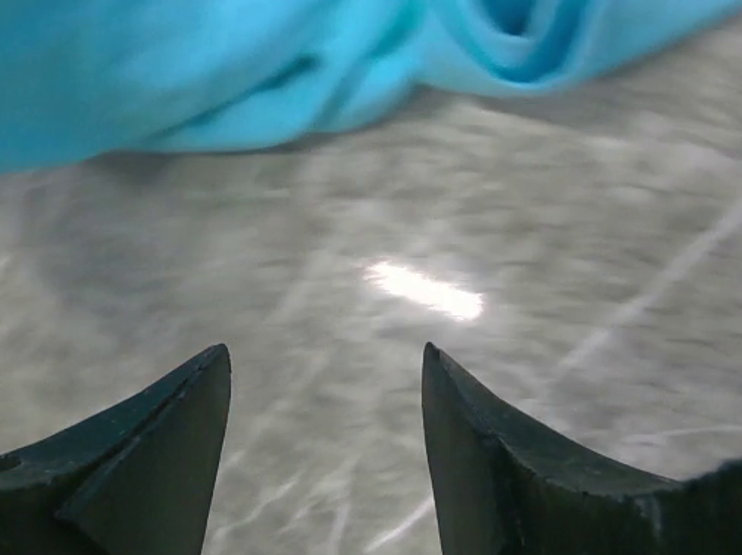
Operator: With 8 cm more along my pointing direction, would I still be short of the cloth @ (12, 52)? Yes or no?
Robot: yes
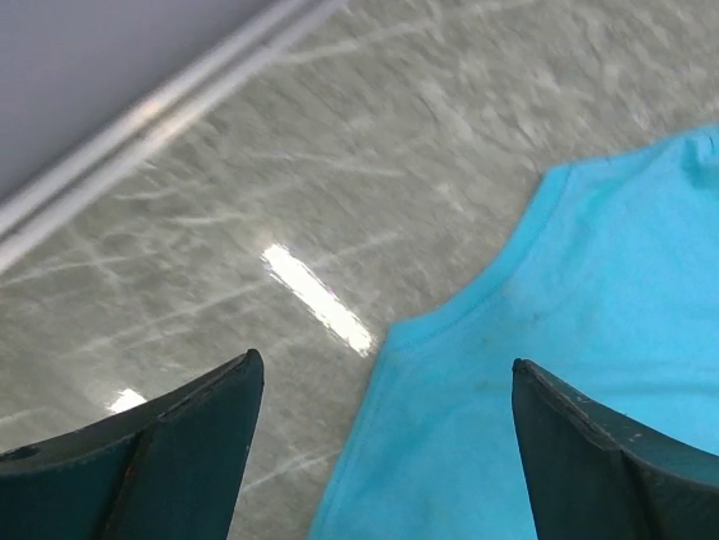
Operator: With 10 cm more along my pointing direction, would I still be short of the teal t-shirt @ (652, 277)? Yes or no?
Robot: yes
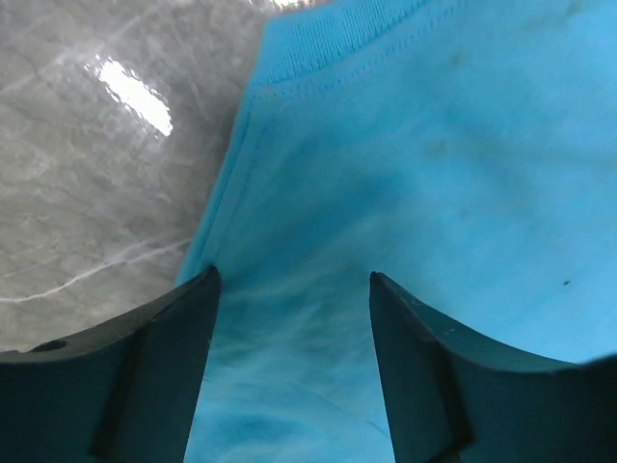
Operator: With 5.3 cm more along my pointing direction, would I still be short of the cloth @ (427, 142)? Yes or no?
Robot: no
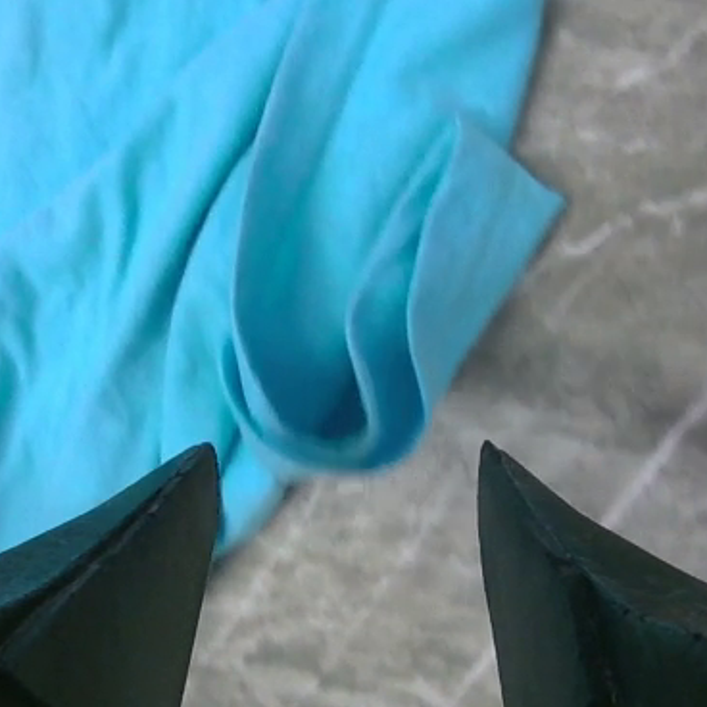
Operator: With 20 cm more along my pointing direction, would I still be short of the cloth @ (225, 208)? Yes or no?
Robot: no
